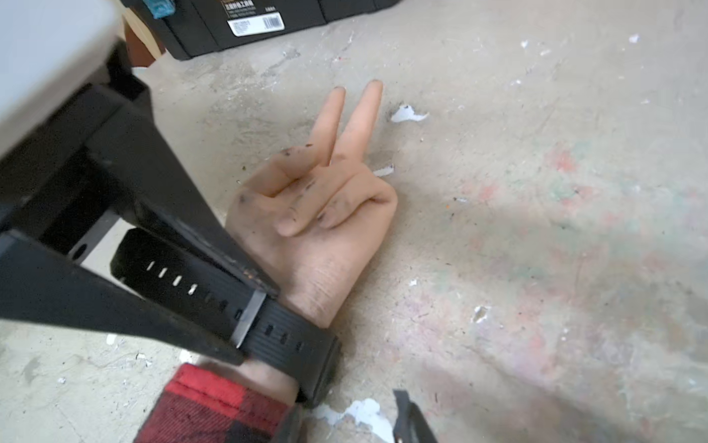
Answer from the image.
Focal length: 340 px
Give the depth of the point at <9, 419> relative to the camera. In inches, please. The camera is 9.2 in from the point at <9, 419>.
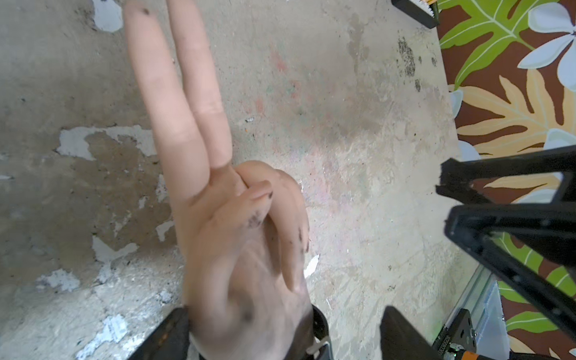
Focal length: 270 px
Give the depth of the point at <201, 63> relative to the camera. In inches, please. The camera is 4.5 in from the point at <201, 63>.
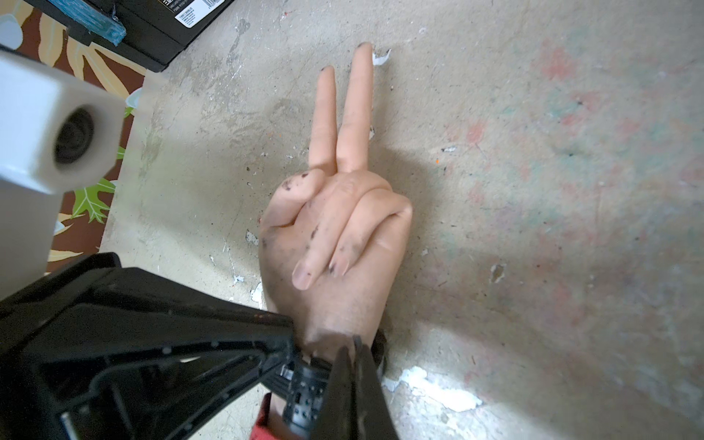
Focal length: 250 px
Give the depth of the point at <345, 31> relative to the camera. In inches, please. The camera is 8.4 in from the point at <345, 31>.
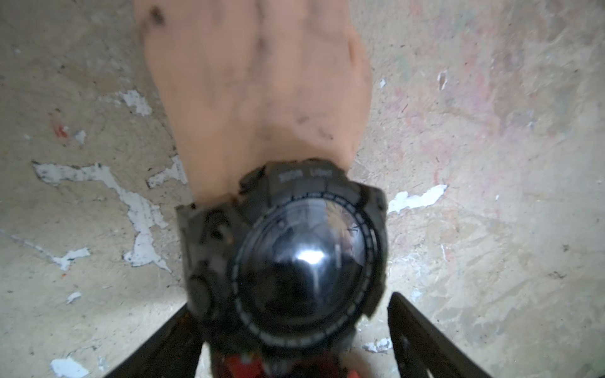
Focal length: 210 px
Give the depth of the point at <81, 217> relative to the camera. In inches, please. The camera is 4.1 in from the point at <81, 217>.
